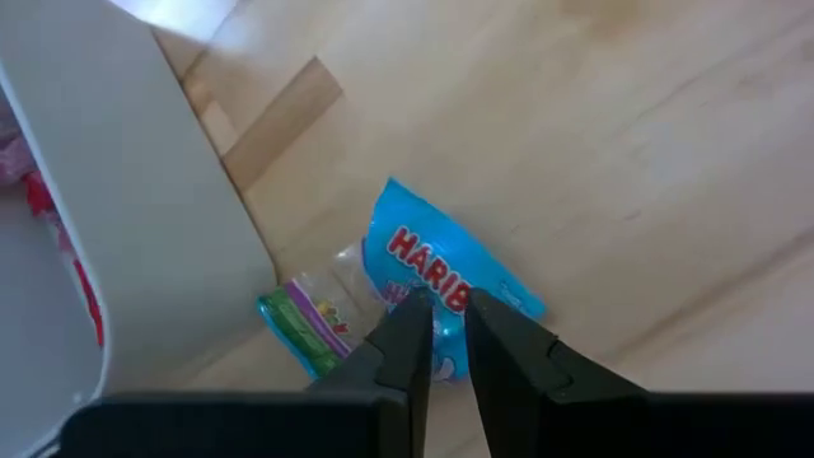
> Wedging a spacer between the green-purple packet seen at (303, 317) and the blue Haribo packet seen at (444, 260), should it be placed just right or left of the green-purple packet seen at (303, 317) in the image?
right
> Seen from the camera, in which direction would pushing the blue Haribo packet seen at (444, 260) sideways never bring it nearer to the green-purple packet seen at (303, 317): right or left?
right
